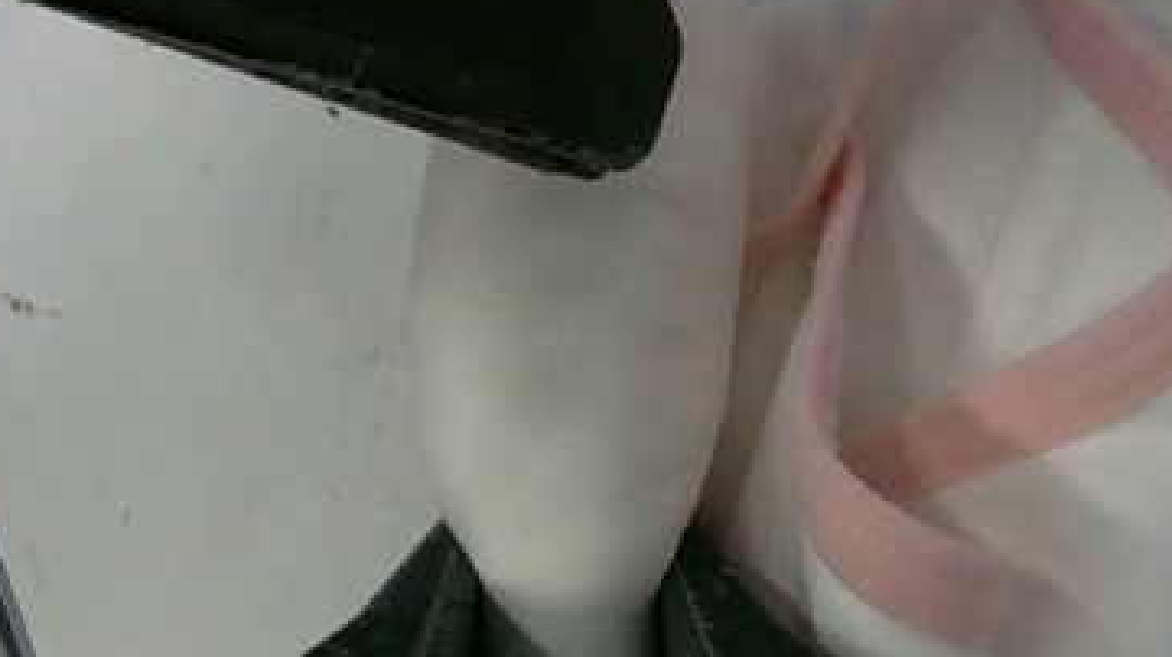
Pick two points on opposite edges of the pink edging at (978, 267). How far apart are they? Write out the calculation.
Physical span: about 5.6 cm
Edge pixels: (802, 494), (1151, 48)
Span in the image = sqrt((1151 - 802)^2 + (494 - 48)^2) = 566 px
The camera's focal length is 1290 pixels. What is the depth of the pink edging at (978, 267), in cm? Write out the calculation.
Depth = focal length * physical span / span in the image = 1290 * 5.6 / 566 = 12.8 cm
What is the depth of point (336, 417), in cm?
20.4
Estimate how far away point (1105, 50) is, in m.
0.13
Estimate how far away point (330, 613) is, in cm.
19.7
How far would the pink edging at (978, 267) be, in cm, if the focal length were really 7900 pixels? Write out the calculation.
Depth = focal length * physical span / span in the image = 7900 * 5.6 / 566 = 78.2 cm
